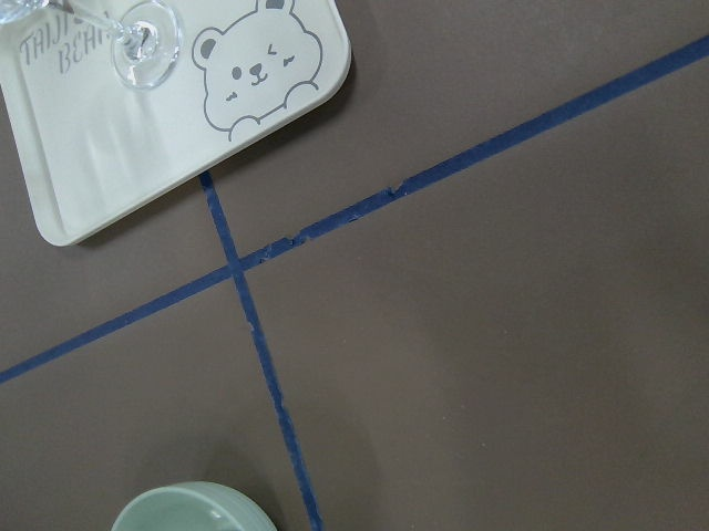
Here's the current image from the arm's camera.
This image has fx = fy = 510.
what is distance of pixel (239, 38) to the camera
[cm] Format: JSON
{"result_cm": 37.6}
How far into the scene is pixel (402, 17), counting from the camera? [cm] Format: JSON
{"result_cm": 33.1}
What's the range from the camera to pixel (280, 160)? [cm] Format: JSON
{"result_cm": 36.2}
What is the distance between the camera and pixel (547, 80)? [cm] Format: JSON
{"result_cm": 29.7}
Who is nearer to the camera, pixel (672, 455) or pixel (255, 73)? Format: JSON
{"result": "pixel (672, 455)"}
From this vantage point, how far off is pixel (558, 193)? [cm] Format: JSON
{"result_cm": 29.3}
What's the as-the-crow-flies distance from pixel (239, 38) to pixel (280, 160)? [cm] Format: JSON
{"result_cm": 9.9}
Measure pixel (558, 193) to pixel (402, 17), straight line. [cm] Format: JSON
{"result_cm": 15.2}
